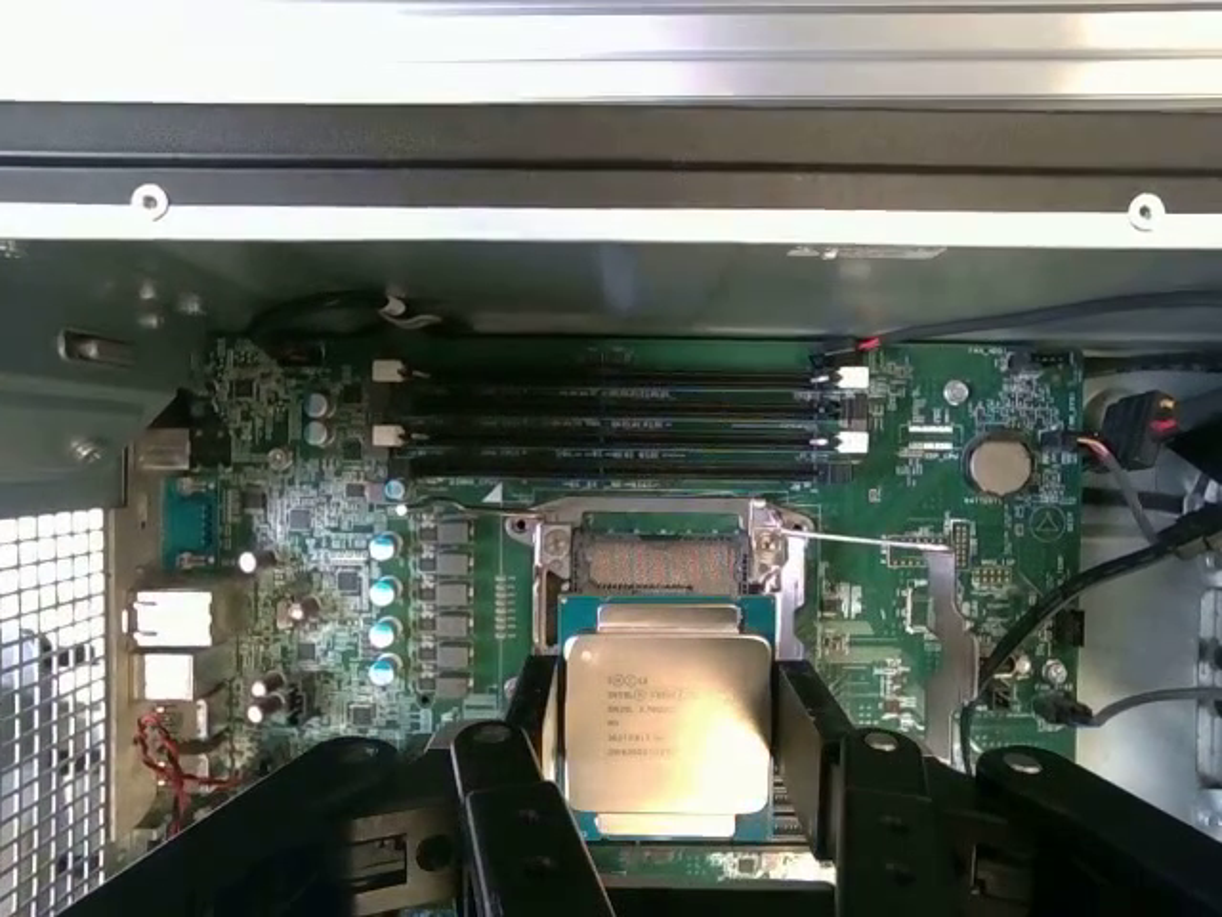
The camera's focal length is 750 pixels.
* **the round coin battery width (real):** 0.9 inches
* **Euclidean distance the motherboard seen at x=917, y=633 to the cpu seen at x=667, y=734:** 6.0 inches
* **farthest of the cpu and the open socket:** the open socket
